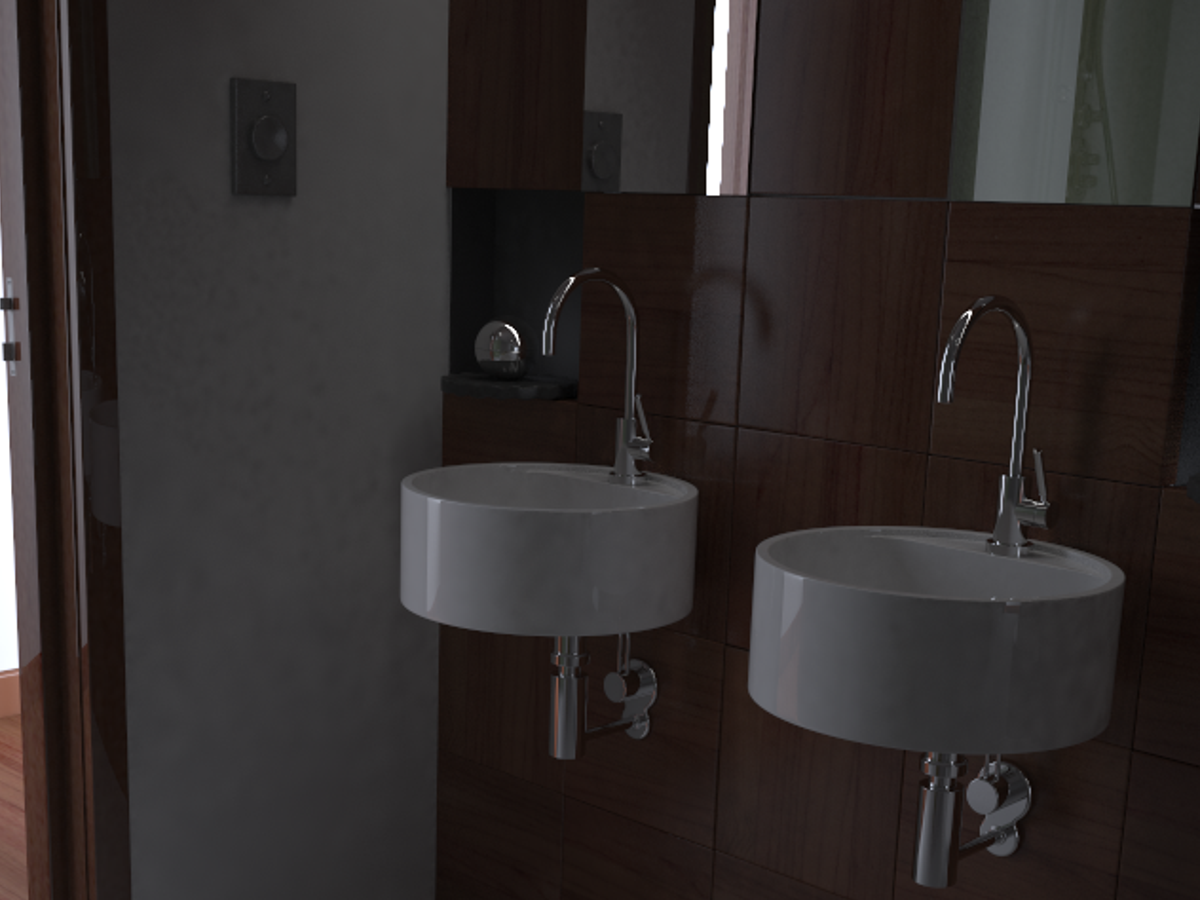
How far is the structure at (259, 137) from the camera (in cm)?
245.9
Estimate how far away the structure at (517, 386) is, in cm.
269.3
